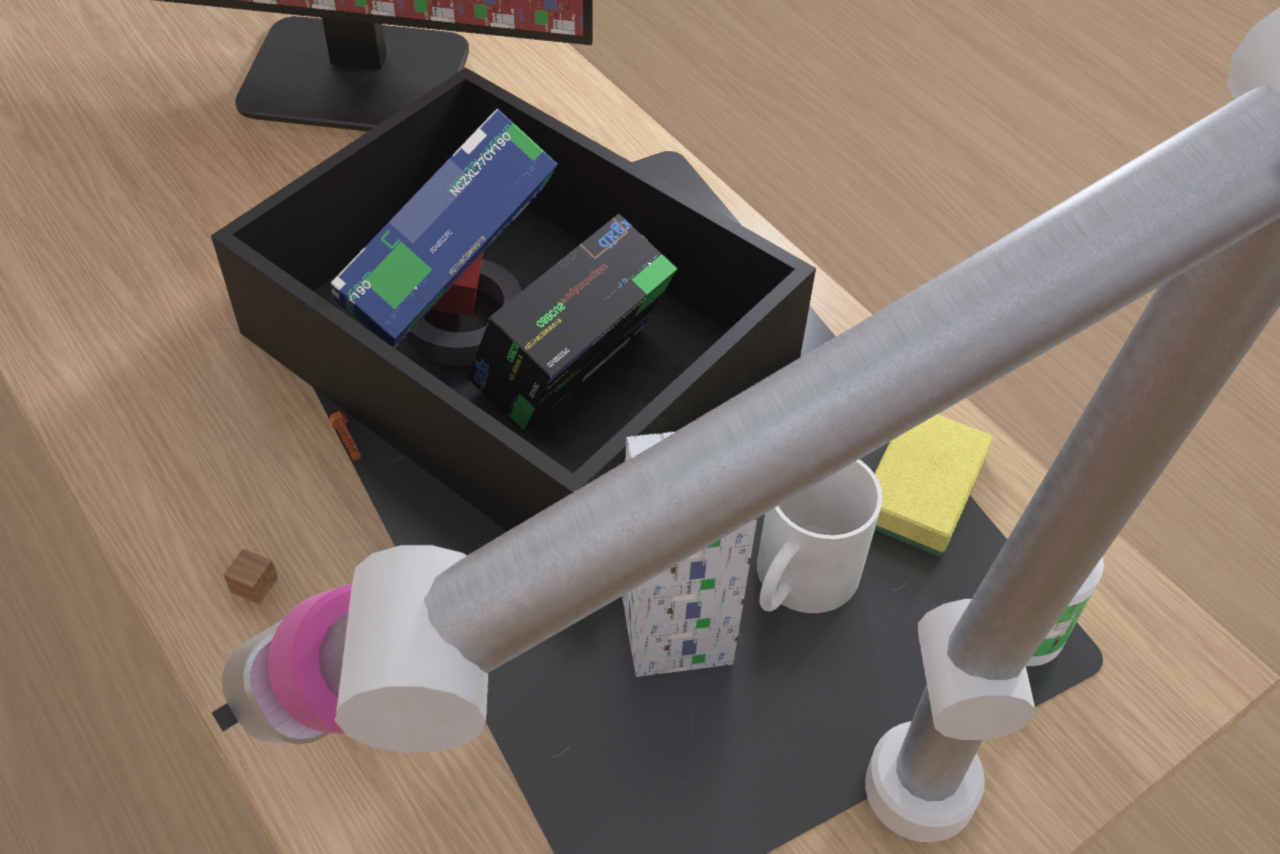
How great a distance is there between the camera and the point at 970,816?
3.055 feet

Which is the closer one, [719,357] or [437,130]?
[719,357]

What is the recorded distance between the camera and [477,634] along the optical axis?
53.6 centimetres

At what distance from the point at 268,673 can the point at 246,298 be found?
0.577 metres

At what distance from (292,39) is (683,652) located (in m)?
0.856

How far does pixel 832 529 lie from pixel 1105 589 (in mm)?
219

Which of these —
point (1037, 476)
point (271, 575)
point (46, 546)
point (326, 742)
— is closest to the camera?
point (326, 742)

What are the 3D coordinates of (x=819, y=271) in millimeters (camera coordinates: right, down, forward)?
(170, -147, 1287)

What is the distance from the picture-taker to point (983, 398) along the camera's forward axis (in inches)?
89.80

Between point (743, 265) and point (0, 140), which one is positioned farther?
point (0, 140)

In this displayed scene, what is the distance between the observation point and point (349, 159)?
1.191 meters

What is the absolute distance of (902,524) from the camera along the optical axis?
108.0 centimetres

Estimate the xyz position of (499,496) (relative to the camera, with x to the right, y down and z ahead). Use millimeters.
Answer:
(-109, 54, 1061)

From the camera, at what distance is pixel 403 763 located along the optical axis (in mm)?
970

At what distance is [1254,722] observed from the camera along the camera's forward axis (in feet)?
6.307

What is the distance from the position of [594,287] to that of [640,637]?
0.298 meters

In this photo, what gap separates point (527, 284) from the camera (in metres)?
1.260
